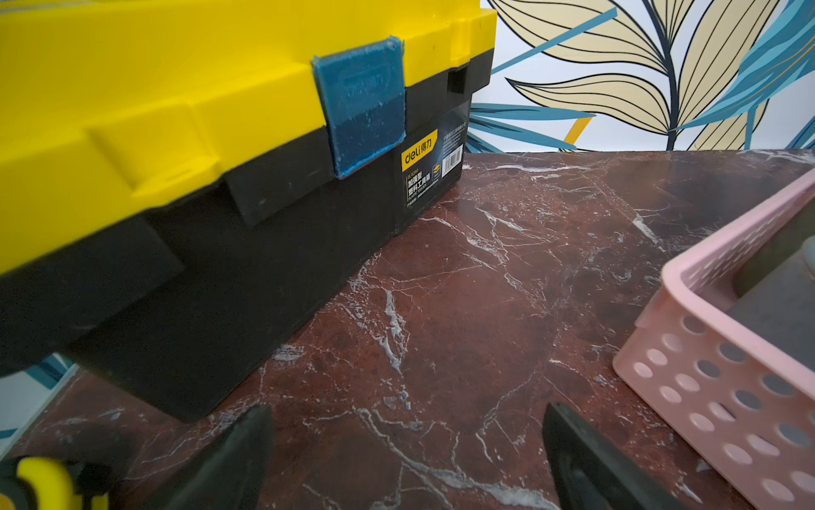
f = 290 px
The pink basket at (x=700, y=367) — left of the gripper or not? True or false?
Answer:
false
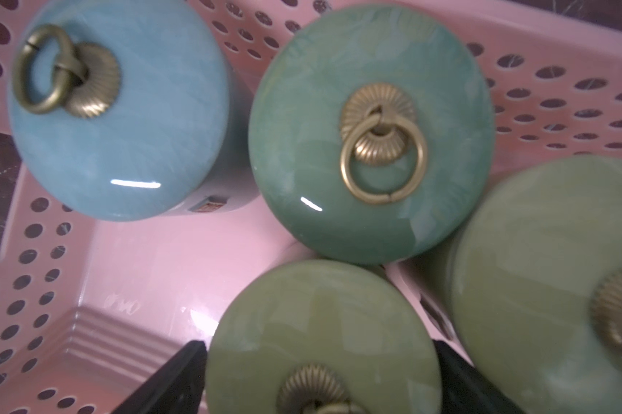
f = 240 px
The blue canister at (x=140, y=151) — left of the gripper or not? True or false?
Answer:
true
